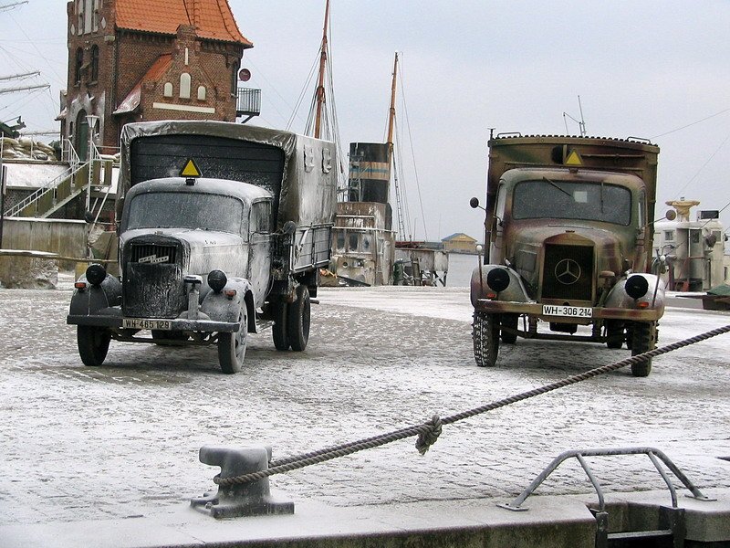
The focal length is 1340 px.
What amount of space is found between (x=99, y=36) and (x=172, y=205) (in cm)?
5946

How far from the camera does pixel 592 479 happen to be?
7.45m

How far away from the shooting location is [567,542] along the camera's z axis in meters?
7.13

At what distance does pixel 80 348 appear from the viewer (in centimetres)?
1500

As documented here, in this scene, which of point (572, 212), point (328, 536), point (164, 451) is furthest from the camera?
point (572, 212)

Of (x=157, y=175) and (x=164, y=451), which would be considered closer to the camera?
(x=164, y=451)

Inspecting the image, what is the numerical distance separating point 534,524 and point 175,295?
8299 mm

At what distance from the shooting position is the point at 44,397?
1209 cm

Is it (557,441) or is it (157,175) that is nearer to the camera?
(557,441)

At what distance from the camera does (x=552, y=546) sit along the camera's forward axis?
7090mm

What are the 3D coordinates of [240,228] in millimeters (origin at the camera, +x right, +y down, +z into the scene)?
(-1506, -546, 16141)

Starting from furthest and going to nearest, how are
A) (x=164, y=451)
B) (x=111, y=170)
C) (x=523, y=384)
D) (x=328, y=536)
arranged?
(x=111, y=170), (x=523, y=384), (x=164, y=451), (x=328, y=536)

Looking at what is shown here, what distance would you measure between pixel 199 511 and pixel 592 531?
6.99 feet

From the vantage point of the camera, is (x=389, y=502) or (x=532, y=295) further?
(x=532, y=295)

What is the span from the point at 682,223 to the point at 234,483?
4616cm

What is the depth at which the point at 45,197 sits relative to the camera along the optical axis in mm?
61562

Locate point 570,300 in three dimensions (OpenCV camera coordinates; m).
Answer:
(2.50, 0.32, 16.25)

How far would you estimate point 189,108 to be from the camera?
71.5 metres

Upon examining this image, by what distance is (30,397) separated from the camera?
39.5 ft

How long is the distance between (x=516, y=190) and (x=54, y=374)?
22.5 feet

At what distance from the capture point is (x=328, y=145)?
2025 centimetres

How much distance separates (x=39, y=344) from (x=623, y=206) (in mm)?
7962

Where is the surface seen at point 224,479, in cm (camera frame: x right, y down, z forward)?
(-71, 105, 681)
